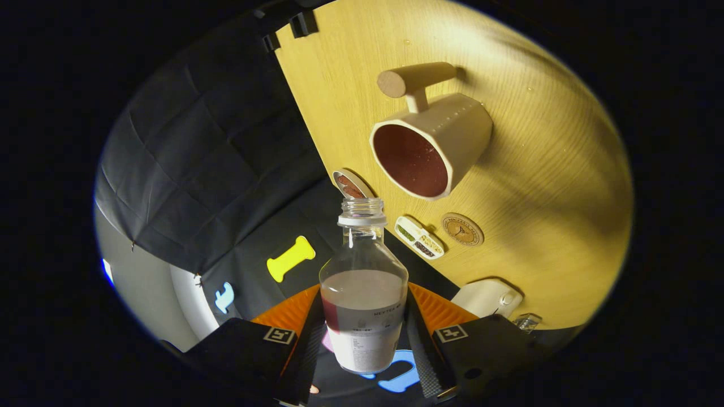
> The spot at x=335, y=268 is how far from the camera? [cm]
It's about 10.9 cm away.
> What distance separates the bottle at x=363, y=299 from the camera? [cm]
Estimated at 9.5 cm.
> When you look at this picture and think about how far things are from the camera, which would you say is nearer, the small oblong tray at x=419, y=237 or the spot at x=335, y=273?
Going with the spot at x=335, y=273.
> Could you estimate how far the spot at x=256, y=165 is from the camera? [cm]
Maybe 85.7 cm.
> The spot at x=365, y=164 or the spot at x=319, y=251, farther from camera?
The spot at x=319, y=251, by depth.
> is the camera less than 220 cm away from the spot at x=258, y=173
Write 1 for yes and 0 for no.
1
